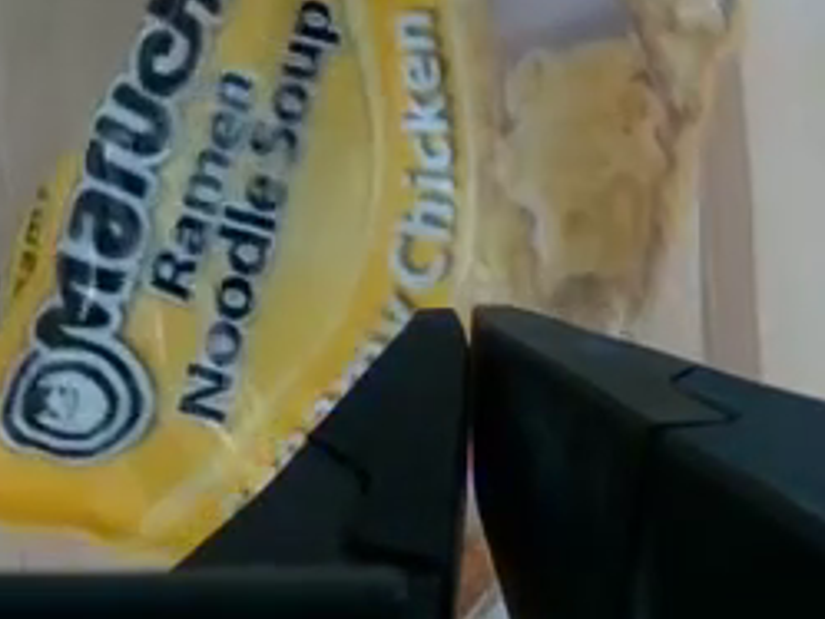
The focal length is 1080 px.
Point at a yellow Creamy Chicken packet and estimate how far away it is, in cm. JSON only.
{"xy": [395, 124], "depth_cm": 17.1}
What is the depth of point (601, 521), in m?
0.068
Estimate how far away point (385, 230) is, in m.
0.168
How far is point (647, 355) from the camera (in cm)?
8.7
